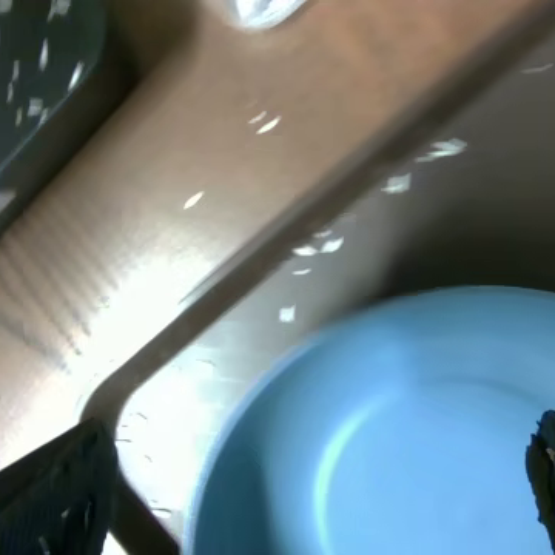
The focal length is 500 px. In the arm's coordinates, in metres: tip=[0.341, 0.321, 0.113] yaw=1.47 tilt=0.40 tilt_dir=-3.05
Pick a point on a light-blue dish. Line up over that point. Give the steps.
Light-blue dish: at (366, 464)
Where the gripper would land: (337, 350)
Error right in the picture ≈ 0.013 m
Error up in the picture ≈ -0.050 m
Picture right, in the arm's axes = (cos(yaw), sin(yaw)) = (cos(1.47), sin(1.47)) = (0.101, 0.995)
Picture up, in the arm's axes = (-sin(yaw), cos(yaw)) = (-0.995, 0.101)
Move = error right · picture right + error up · picture up = 0.013 · (0.101, 0.995) + (-0.050) · (-0.995, 0.101) = (0.051, 0.008) m
New position = tip + move = (0.341, 0.321) + (0.051, 0.008) = (0.392, 0.329) m
Distance to move = √(0.051² + 0.008²) = 0.052 m
Lined up to begin with (within 0.02 m)? 0.052 ≥ 0.02, so no
